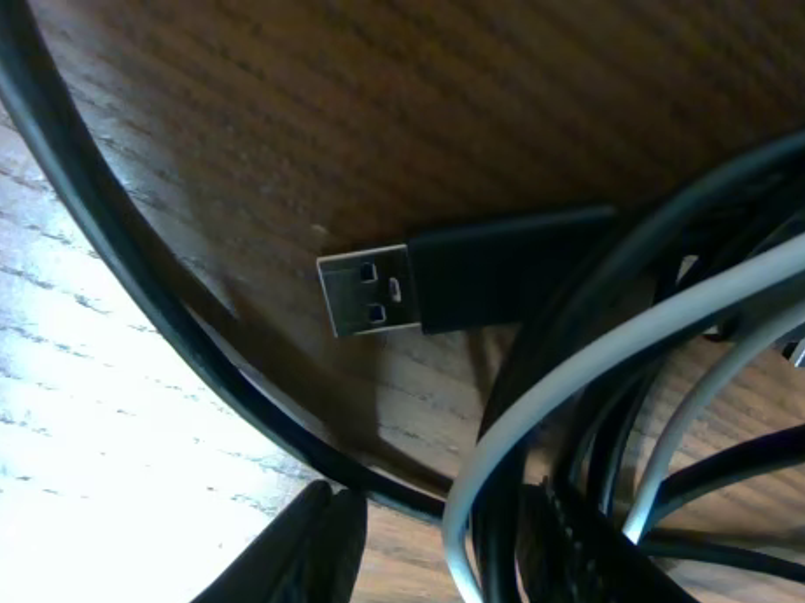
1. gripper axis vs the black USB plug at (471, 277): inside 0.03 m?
no
